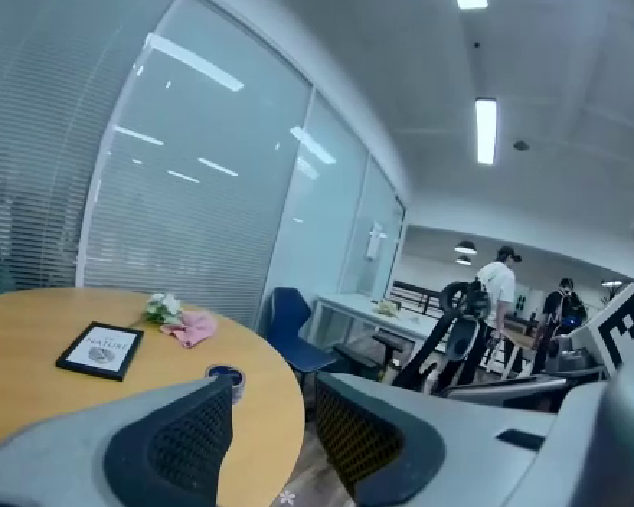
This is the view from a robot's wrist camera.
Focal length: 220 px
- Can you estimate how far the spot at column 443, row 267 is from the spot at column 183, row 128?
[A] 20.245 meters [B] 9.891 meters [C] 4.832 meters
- C
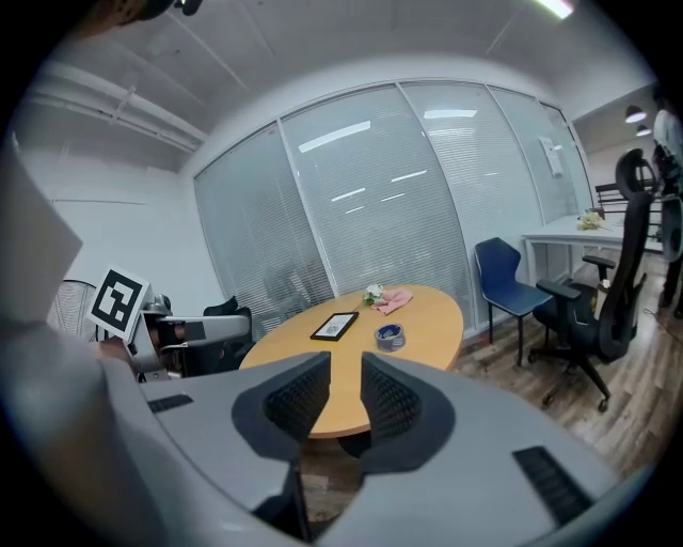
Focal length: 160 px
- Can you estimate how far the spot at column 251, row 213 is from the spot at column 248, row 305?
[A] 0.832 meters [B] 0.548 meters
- A
